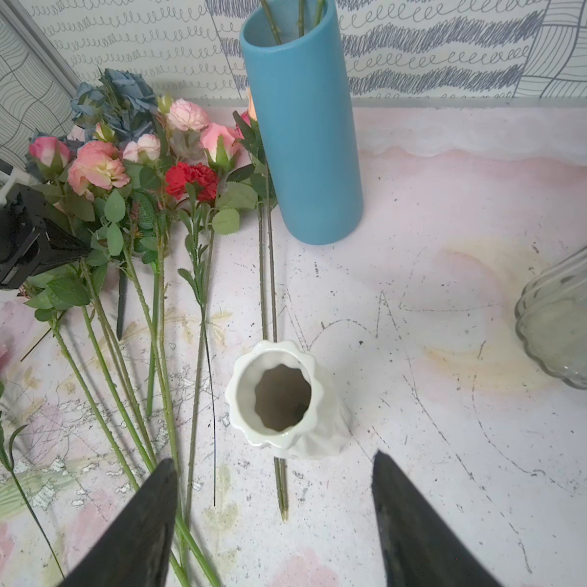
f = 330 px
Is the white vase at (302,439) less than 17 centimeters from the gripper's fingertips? yes
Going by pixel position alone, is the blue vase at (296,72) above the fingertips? yes
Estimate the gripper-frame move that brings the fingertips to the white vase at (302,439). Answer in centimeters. 1.5 centimeters to the right / 4.7 centimeters down / 5.1 centimeters forward
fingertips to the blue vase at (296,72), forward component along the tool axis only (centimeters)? 20.9 centimeters
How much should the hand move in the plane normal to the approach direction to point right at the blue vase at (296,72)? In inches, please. 0.6 inches to the right / 4.4 inches up
